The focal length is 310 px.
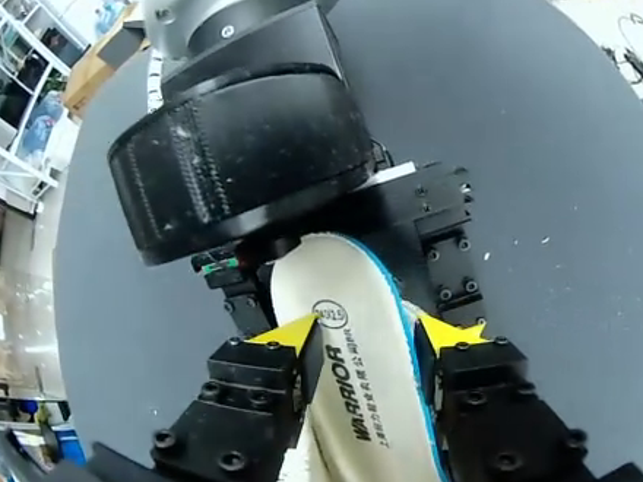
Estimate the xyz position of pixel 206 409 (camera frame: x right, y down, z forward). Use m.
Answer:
(-0.029, 0.041, 0.064)

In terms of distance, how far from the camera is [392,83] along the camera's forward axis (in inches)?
7.98

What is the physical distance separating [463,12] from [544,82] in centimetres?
10.5

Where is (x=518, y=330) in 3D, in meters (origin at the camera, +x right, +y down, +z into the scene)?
(0.106, 0.054, 0.141)

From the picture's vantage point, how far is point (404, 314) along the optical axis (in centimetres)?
9.8

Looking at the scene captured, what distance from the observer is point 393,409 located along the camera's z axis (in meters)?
0.095

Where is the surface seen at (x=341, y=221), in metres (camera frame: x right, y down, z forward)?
(0.007, -0.007, 0.115)

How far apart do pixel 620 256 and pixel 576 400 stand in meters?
0.094

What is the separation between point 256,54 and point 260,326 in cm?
12.2

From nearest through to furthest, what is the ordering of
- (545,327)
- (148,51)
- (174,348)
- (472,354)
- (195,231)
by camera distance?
(195,231) → (472,354) → (545,327) → (174,348) → (148,51)

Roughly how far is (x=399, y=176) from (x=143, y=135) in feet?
0.273

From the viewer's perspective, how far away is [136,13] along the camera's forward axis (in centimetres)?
76.3

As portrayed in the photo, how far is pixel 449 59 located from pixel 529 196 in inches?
4.92

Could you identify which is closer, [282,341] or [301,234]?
[282,341]

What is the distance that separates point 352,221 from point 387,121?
0.378ft

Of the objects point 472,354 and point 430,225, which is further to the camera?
point 430,225

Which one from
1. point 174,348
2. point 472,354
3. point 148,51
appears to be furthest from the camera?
point 148,51

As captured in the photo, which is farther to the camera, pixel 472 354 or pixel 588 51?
pixel 588 51

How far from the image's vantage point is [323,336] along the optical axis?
0.111 metres

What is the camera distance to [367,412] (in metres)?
0.100

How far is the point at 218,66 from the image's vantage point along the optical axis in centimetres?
8.8

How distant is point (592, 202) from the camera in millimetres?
137

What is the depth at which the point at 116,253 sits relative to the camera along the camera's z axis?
10.33 inches
